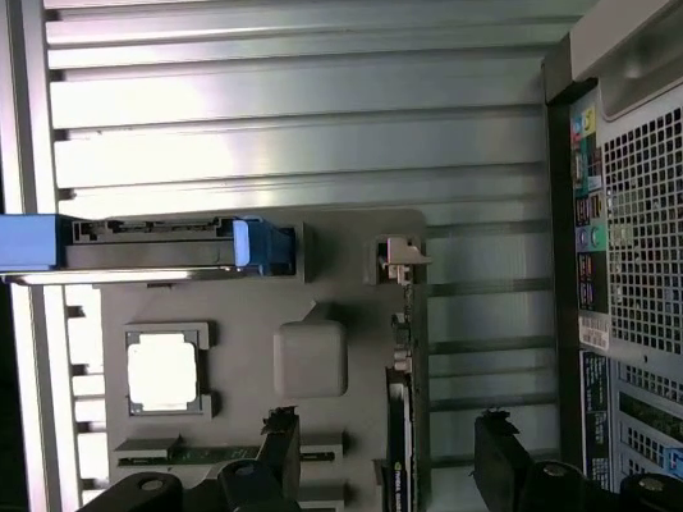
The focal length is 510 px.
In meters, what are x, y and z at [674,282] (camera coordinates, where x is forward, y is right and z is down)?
(0.225, 0.154, 0.012)

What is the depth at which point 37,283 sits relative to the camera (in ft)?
0.651

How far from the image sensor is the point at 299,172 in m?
0.344

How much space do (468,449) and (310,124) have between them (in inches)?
9.72

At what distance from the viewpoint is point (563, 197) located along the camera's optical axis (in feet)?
1.054

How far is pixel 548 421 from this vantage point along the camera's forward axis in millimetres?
334

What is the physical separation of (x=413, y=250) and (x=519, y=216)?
150mm

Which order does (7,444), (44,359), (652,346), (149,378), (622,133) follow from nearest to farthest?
(652,346)
(622,133)
(149,378)
(44,359)
(7,444)

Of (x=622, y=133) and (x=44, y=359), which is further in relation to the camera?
(x=44, y=359)

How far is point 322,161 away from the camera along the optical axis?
34.3 centimetres

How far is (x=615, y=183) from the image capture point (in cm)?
27.0

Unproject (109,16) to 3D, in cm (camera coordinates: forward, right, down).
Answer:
(35.1, -15.7, -16.2)

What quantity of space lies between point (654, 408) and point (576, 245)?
0.110 m

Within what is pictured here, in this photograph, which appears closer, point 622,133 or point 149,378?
point 622,133

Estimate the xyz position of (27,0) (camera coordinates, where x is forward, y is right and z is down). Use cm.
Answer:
(35.4, -21.2, -17.3)

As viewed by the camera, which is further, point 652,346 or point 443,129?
point 443,129

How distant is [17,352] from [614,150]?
1.313 ft

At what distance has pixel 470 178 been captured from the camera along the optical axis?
339 millimetres

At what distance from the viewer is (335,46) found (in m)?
0.343

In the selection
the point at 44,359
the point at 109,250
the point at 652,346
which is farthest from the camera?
the point at 44,359

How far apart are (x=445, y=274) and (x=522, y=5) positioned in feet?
0.612

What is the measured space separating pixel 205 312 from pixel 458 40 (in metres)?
0.249

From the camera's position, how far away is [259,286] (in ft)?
1.113
